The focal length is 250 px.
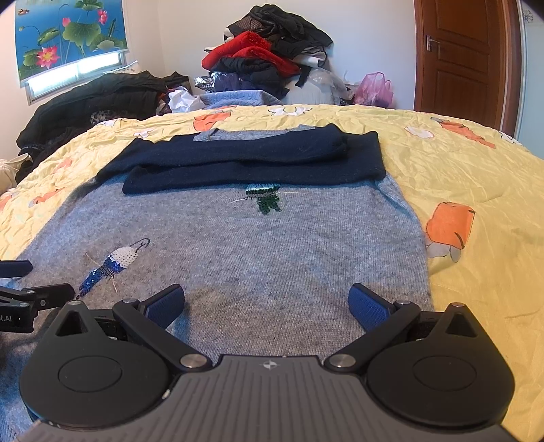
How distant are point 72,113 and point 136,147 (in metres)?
0.645

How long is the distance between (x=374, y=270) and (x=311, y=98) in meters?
1.735

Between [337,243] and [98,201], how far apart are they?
0.934 ft

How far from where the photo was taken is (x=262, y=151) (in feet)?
0.981

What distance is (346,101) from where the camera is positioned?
5.611 feet

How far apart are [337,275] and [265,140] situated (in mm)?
234

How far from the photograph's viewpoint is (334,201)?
0.224 meters

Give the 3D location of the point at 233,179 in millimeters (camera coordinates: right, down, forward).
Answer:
(-38, -51, 262)

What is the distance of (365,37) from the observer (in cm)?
158.1

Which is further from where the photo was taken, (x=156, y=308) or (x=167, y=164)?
(x=167, y=164)

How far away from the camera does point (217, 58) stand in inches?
60.24

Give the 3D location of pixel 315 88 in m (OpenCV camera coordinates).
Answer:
(0.325, -0.980, 1.581)

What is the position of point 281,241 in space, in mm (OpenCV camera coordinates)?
(9, 10, 187)

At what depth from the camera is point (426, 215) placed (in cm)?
19.4

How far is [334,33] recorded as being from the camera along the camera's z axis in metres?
1.656

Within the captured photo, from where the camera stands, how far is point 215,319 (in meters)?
0.137

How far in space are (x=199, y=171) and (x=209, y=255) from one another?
136 millimetres

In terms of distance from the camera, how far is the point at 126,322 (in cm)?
7.0

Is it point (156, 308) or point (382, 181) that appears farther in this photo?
point (382, 181)

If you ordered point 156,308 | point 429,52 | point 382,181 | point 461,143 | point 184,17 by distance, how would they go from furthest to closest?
point 184,17, point 429,52, point 461,143, point 382,181, point 156,308

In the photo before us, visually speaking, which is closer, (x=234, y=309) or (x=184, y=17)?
(x=234, y=309)

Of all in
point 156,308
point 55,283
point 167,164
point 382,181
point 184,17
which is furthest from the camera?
point 184,17

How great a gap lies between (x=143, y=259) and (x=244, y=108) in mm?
547
